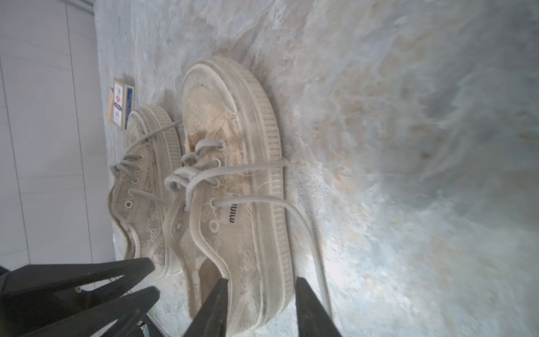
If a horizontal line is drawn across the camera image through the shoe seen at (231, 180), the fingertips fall below it.
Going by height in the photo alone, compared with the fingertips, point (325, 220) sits higher.
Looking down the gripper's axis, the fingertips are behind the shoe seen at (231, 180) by 8 cm.
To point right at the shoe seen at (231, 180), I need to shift 3 cm left and 2 cm up.
